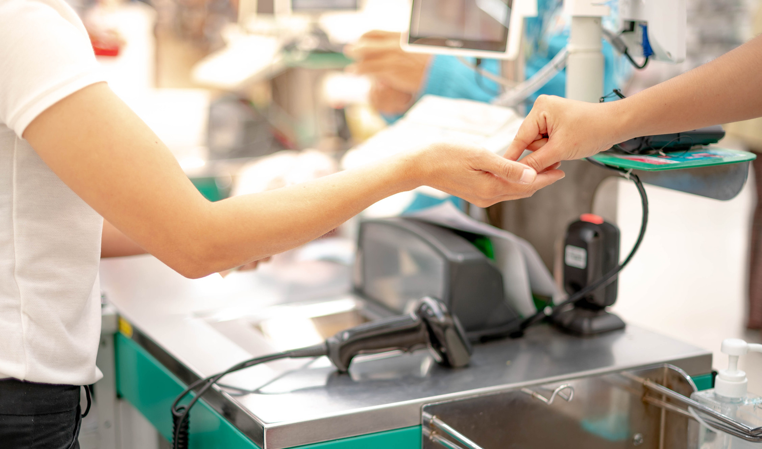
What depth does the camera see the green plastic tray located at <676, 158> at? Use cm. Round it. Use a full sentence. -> The camera sees the green plastic tray located at <676, 158> at a depth of 130 centimetres.
